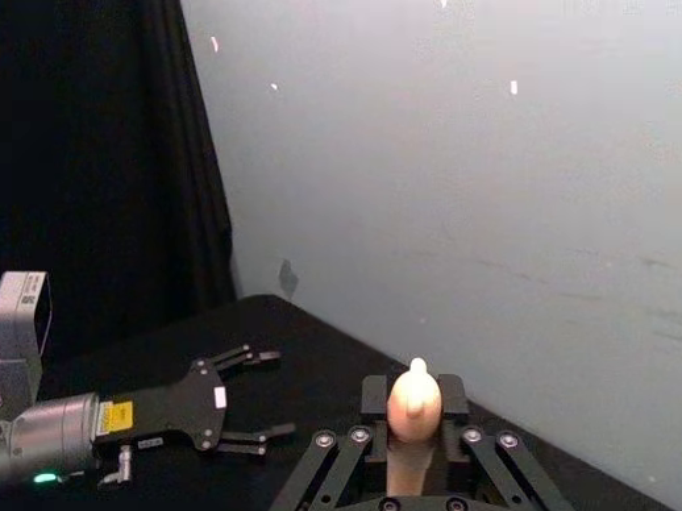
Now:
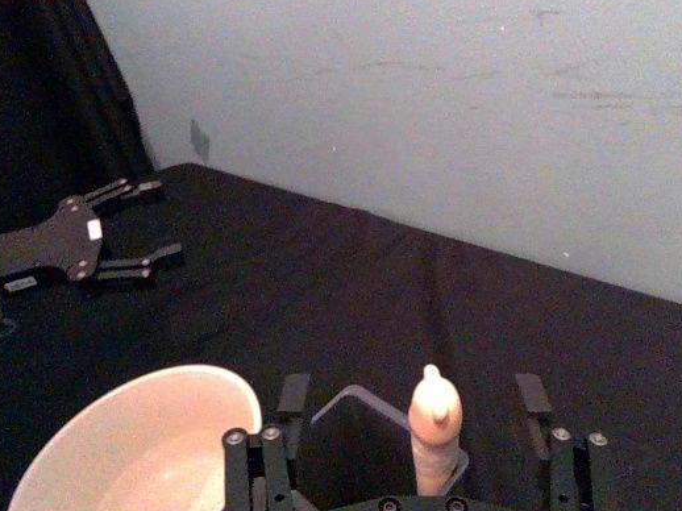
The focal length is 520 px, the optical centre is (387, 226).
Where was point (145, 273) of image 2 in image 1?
[261, 450]
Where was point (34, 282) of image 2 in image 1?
[161, 442]
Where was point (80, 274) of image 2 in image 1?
[205, 444]
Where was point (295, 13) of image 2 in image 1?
[407, 201]
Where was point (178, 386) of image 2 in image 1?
out of view
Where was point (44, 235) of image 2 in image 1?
[176, 397]
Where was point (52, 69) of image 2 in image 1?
[168, 193]
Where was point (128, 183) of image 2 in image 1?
[250, 350]
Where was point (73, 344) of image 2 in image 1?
[160, 486]
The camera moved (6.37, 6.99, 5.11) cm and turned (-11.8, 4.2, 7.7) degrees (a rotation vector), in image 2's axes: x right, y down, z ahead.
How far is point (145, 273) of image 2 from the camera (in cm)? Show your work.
In image 1: (261, 450)
Lens distortion: small
Without the rotation = (261, 450) rotated by (11.8, -4.2, -7.7) degrees = (253, 351)
Shift in x = 253 − 145 = 108 px
Pixels from centre = 253 − 387 = -134 px
Depth = (focal length × move right − pixels from centre × move ahead) / shift = (520 × 6.37 − (-134) × 5.11) / 108 = (3312.4 − (-684.74)) / 108 = 3997.14 / 108 = 37.0 cm
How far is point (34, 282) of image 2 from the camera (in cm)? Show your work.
In image 1: (161, 442)
Lens distortion: small
Without the rotation = (161, 442) rotated by (11.8, -4.2, -7.7) degrees = (155, 359)
Shift in x = 155 − 34 = 121 px
Pixels from centre = 155 − 387 = -232 px
Depth = (focal length × move right − pixels from centre × move ahead) / shift = (520 × 6.37 − (-232) × 5.11) / 121 = (3312.4 − (-1185.52)) / 121 = 4497.92 / 121 = 37.2 cm
